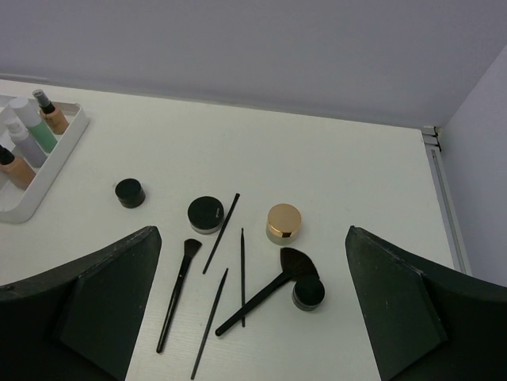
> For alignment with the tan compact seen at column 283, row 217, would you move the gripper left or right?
Right
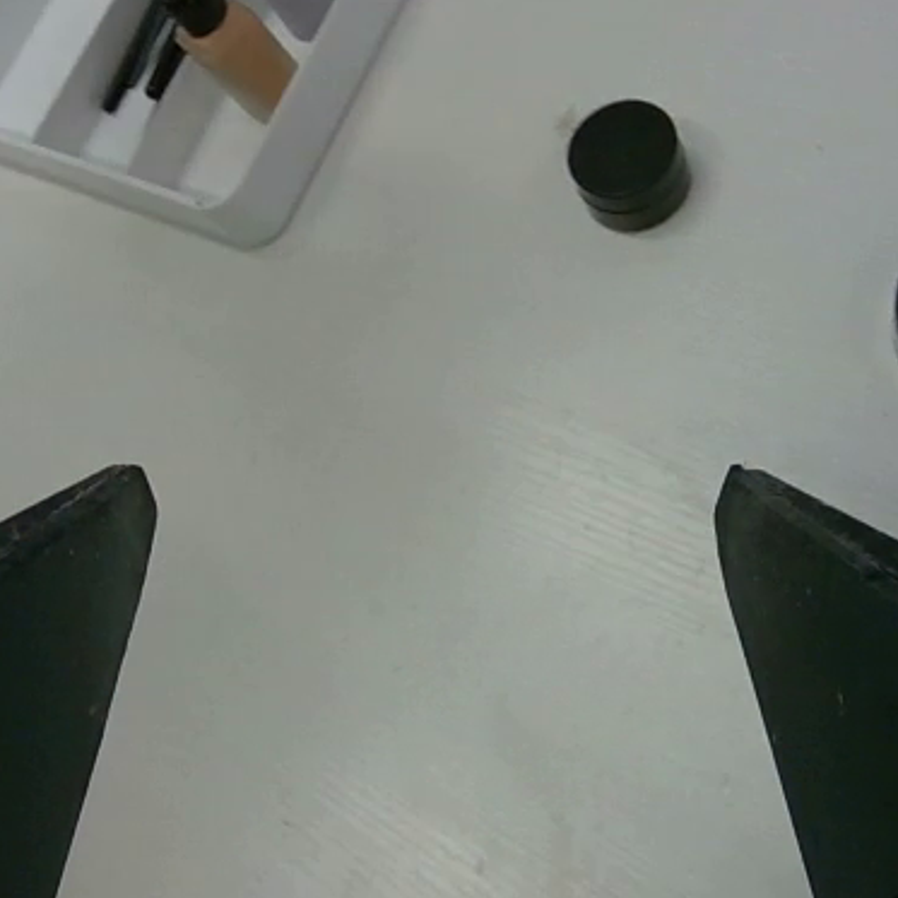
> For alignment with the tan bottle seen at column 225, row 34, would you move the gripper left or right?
Left
